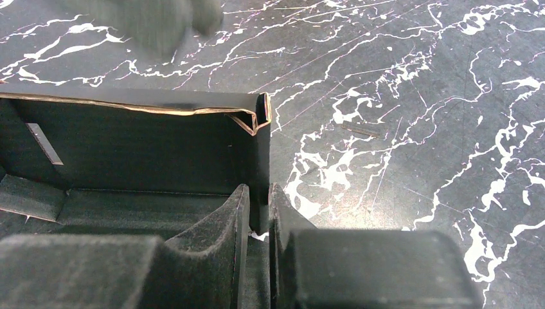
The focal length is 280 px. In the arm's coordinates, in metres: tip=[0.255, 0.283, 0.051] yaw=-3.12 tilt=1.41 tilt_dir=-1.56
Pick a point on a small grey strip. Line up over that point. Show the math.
Small grey strip: at (35, 128)
Where the gripper would land: (258, 190)
Offset right in the picture ≈ -0.106 m
Offset up in the picture ≈ 0.017 m
Picture right, in the arm's axes = (cos(yaw), sin(yaw)) = (cos(-3.12), sin(-3.12)) = (-1.000, -0.022)
Picture up, in the arm's axes = (-sin(yaw), cos(yaw)) = (0.022, -1.000)
Move = offset right × picture right + offset up × picture up = -0.106 × (-1.000, -0.022) + 0.017 × (0.022, -1.000) = (0.106, -0.015) m
Goal = tip + move = (0.255, 0.283) + (0.106, -0.015) = (0.361, 0.268) m
Distance to move = √(0.106² + (-0.015)²) = 0.107 m
Lined up to begin with (within 0.02 m)? 0.107 ≥ 0.02, so no
